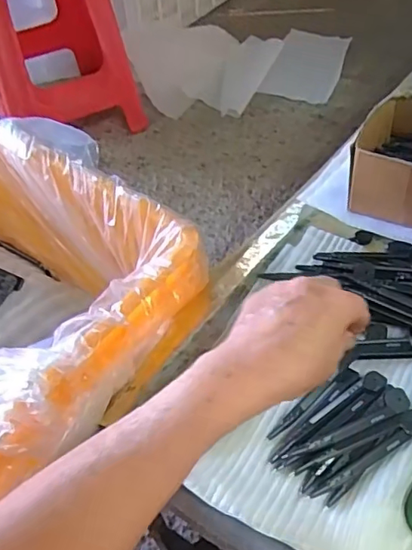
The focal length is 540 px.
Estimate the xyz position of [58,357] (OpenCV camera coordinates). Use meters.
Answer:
(-0.104, 0.060, 0.390)

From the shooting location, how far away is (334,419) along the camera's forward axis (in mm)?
361

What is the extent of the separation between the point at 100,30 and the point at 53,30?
0.862ft

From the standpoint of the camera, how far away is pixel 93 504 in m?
0.259

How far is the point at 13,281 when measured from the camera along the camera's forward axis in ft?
2.190

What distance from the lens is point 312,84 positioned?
1567mm

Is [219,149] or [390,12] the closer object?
[219,149]

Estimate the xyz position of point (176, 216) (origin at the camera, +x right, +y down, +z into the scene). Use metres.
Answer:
(-0.024, -0.049, 0.472)

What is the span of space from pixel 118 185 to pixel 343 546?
346 millimetres

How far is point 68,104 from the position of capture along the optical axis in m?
1.364

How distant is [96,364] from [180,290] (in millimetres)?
89

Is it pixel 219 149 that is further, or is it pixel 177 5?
pixel 177 5

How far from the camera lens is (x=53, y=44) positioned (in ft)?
4.965

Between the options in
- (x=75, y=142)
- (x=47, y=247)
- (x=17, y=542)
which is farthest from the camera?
(x=75, y=142)

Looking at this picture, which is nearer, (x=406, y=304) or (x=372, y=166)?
(x=406, y=304)

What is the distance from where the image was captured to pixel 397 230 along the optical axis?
1.601ft

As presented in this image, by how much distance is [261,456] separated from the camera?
358 millimetres

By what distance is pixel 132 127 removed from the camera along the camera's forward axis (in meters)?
1.474

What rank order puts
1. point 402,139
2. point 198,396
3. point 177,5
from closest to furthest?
point 198,396
point 402,139
point 177,5

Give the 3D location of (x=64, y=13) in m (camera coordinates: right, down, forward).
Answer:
(-0.357, -0.665, 1.490)

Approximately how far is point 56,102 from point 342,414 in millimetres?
1182

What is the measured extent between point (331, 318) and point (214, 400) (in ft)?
0.287

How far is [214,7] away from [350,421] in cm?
174.1
